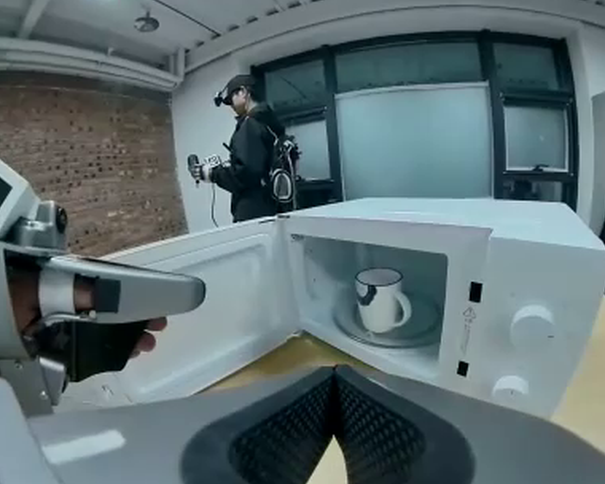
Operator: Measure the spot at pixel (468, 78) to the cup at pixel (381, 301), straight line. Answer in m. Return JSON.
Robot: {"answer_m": 2.75}
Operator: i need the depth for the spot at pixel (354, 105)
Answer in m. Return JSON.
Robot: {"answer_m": 2.34}
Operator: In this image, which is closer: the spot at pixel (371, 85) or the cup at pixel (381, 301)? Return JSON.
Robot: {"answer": "cup at pixel (381, 301)"}
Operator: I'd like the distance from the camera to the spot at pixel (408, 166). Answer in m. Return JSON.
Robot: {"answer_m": 2.26}
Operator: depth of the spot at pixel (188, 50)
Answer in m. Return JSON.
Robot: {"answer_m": 2.47}
